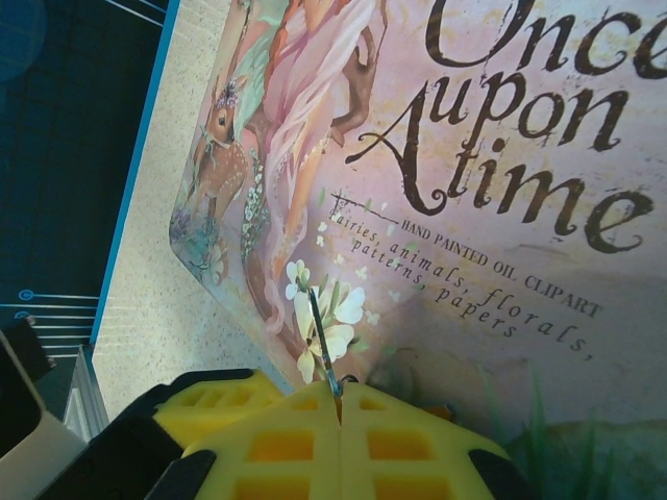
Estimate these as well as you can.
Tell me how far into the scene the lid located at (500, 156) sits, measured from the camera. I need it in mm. 81 mm.
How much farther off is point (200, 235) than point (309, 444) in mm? 104 mm.
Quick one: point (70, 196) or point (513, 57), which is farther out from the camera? Point (70, 196).
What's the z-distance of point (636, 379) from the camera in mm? 62 mm.
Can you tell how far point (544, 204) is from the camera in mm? 74 mm.
